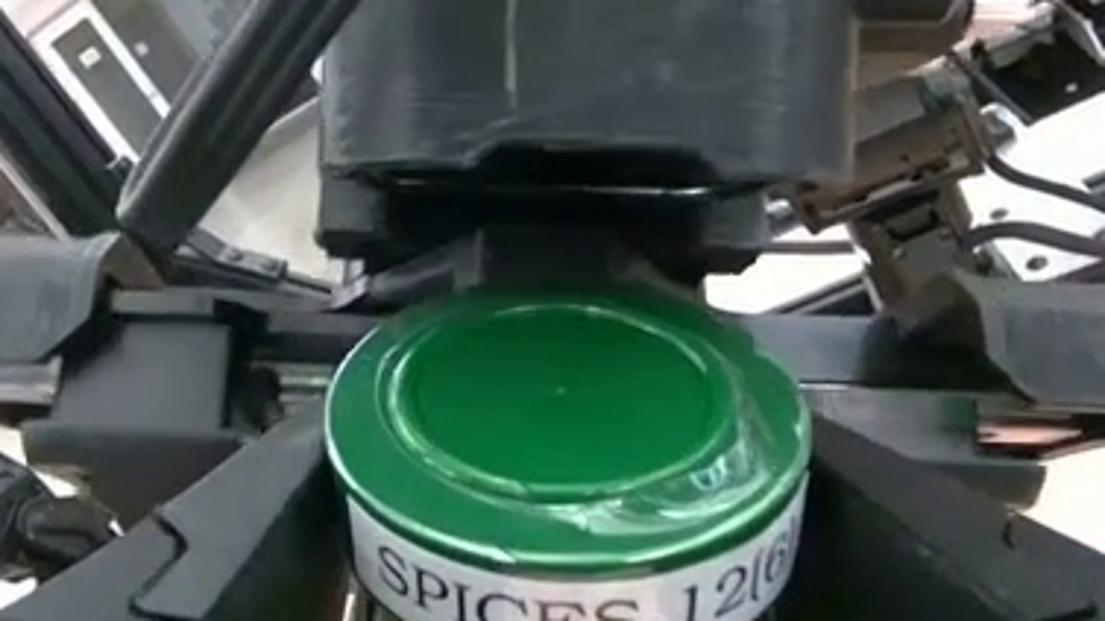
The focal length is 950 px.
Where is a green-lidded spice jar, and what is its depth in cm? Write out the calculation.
Location: (570, 429)
Edges: (353, 540), (795, 540)
Apparent span = 795 − 353 = 442 px
Real span ≈ 3.7 cm
Distance from the camera = focal length × real span / apparent span = 950 × 3.7 / 442 = 8.0 cm
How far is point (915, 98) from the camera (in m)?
0.414
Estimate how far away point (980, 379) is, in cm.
12.4
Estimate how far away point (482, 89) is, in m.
0.086
